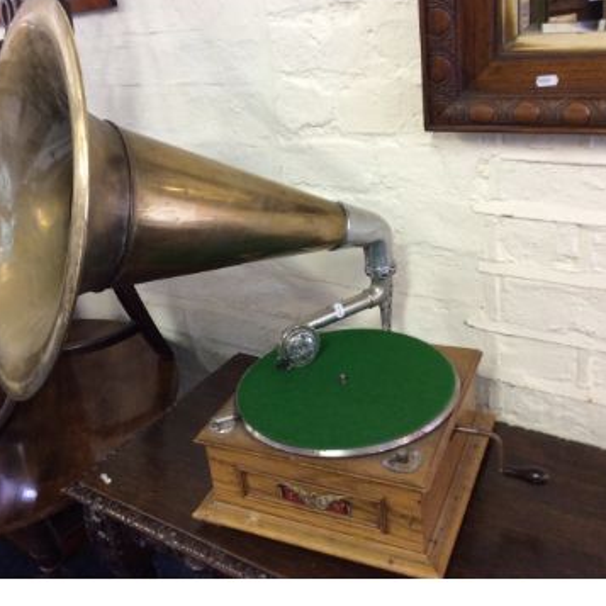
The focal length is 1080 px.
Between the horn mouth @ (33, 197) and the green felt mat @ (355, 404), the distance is forty-eight centimetres.
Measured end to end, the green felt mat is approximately twenty-five centimetres.
